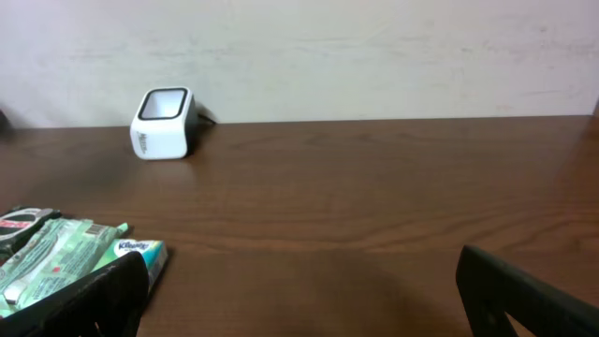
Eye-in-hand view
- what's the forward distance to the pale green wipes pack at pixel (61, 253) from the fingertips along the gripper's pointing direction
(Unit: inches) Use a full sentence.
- The fingertips would draw even with the pale green wipes pack at pixel (61, 253) after a forward move of 6.0 in.
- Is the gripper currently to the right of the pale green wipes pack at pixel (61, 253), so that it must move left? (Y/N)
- Y
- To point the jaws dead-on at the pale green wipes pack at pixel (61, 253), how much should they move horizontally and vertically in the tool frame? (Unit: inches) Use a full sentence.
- In the gripper frame, pointing the fingers straight at the pale green wipes pack at pixel (61, 253) calls for a shift of 8.8 in left and 4.8 in down.
